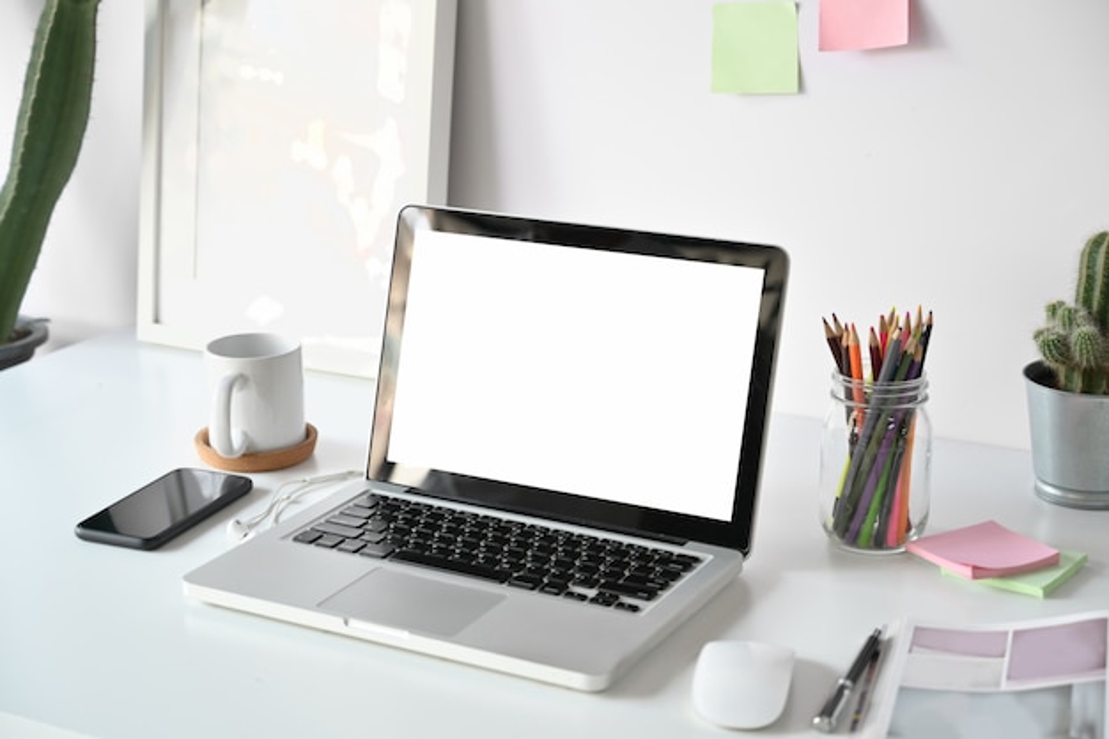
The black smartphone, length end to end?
0.4 ft

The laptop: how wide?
1.0 ft

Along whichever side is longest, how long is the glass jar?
0.4 ft

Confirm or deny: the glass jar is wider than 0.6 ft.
no

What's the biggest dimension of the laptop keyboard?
0.9 ft

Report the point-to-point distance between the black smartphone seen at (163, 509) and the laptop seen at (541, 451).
0.9 ft

